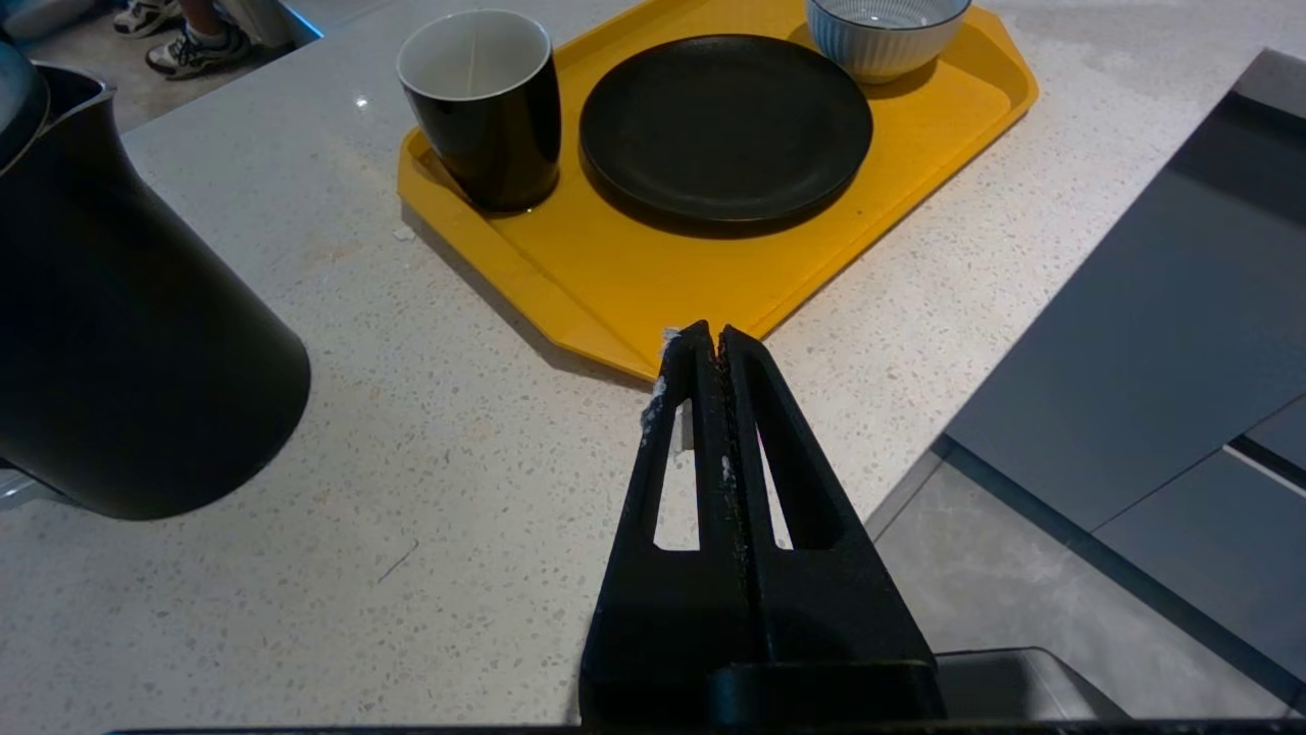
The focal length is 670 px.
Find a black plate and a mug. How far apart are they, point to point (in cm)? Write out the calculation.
Black plate: pixel (727, 115), depth ≈ 48.1 cm
Mug: pixel (478, 75), depth ≈ 42.4 cm
Gap in the image plane ≈ 16.6 cm
Depth gap = 48.1 − 42.4 = 5.7 cm
Distance = √(gap in the image plane² + depth gap²) = √(16.6² + 5.7²) = 17.6 cm
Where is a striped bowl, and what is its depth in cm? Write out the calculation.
Location: (882, 37)
Edges: (815, 41), (949, 41)
Apparent span = 949 − 815 = 134 px
Actual span ≈ 9.1 cm
Distance from the camera = focal length × actual span ÷ apparent span = 670 × 9.1 ÷ 134 = 45.5 cm
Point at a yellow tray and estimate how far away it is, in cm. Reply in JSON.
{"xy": [609, 279], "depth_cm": 41.3}
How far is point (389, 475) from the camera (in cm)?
35.2
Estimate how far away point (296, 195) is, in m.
0.470
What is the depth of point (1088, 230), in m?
0.422
